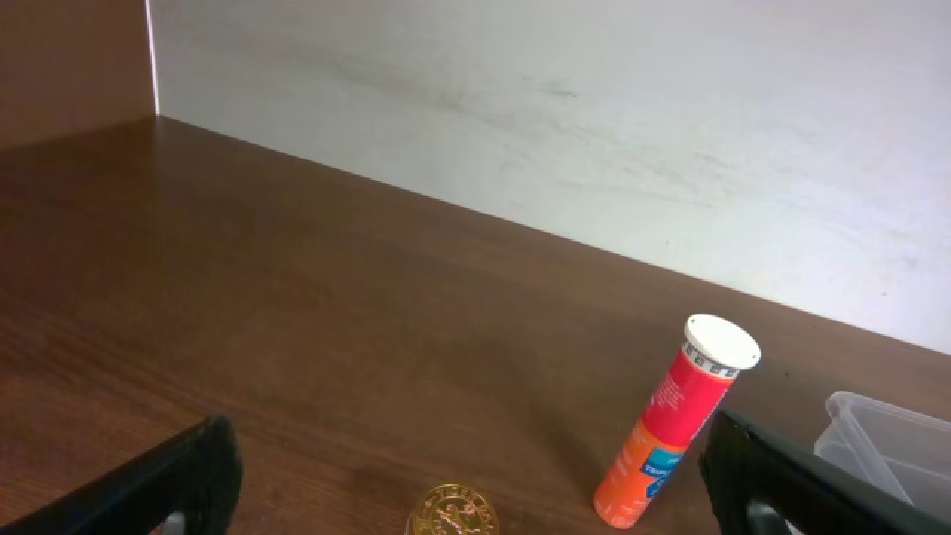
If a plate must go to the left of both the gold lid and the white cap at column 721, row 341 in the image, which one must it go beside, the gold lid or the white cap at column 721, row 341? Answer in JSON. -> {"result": "the gold lid"}
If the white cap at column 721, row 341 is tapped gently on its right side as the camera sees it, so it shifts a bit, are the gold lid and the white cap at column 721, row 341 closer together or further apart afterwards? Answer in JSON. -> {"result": "closer together"}
